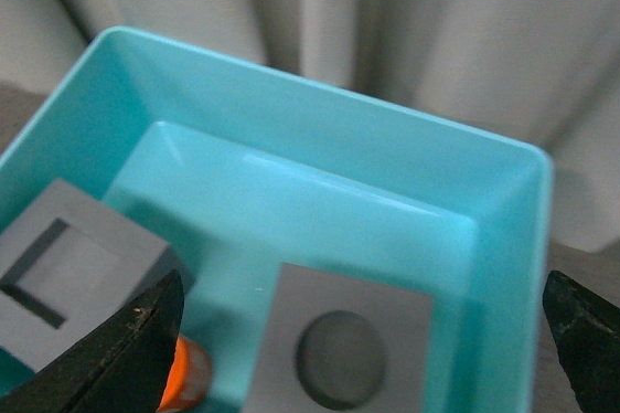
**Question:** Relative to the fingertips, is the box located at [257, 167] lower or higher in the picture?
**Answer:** Higher.

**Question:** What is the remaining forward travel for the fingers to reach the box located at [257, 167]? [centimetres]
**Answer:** 25.9 cm.

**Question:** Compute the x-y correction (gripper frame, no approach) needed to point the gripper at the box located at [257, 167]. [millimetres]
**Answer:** Left: 61 mm, down: 108 mm.

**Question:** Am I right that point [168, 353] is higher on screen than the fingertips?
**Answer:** No.

